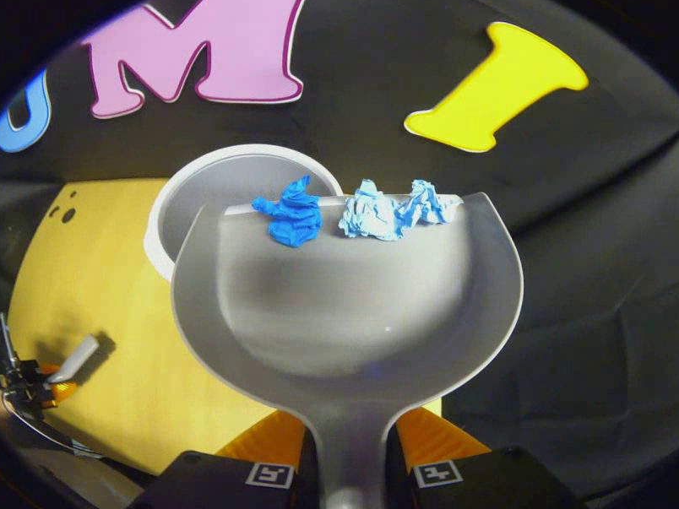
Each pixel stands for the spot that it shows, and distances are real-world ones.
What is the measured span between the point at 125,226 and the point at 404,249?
673 mm

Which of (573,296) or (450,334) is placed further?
(573,296)

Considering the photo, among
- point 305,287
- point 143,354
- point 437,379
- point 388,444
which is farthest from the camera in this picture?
point 143,354

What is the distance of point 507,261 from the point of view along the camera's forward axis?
0.143 metres

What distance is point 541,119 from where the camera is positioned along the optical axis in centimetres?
27.3

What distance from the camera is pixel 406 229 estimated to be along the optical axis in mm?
183

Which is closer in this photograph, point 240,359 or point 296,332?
point 240,359

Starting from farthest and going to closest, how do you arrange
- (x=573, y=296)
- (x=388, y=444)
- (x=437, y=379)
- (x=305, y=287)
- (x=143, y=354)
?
(x=573, y=296) > (x=143, y=354) > (x=305, y=287) > (x=437, y=379) > (x=388, y=444)

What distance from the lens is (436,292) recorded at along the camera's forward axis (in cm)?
16.5

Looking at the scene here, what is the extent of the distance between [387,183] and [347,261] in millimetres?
406

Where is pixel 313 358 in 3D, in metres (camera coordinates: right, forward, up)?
(-0.016, 0.149, -0.070)

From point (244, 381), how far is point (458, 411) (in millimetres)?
1120

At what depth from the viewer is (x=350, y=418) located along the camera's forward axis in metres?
0.099

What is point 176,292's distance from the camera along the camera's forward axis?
0.442 feet

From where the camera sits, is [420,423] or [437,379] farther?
[437,379]

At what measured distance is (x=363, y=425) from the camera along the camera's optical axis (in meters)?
0.094

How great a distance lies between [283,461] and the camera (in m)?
0.068

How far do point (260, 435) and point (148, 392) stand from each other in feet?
1.517

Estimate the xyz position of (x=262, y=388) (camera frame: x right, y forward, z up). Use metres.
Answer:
(-0.040, 0.116, -0.075)

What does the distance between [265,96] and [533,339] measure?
0.922 meters

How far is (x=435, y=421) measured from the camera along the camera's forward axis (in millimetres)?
93

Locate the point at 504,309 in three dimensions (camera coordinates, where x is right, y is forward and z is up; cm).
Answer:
(9.3, 12.9, -3.3)

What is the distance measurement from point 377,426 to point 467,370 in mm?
55
